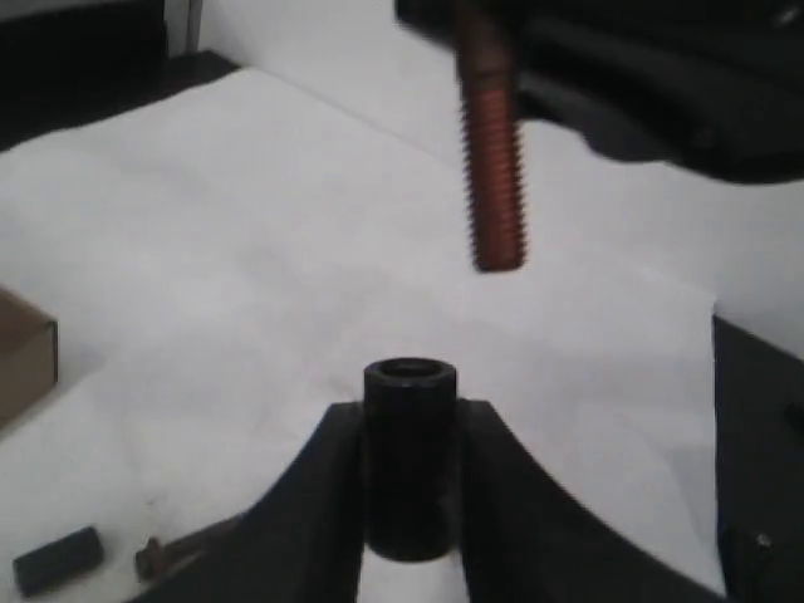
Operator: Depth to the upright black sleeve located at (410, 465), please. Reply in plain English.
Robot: In camera coordinates, the upright black sleeve located at (410, 465) has a depth of 4.1 in.
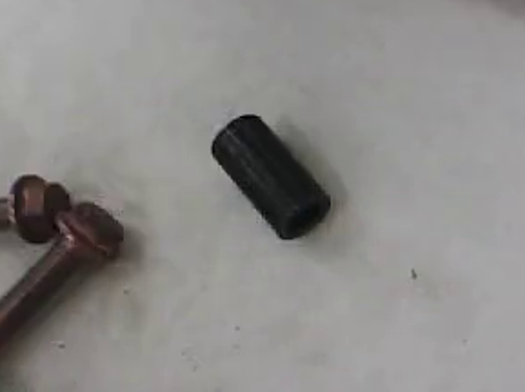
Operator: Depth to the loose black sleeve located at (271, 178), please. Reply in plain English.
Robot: In camera coordinates, the loose black sleeve located at (271, 178) has a depth of 9.6 in.
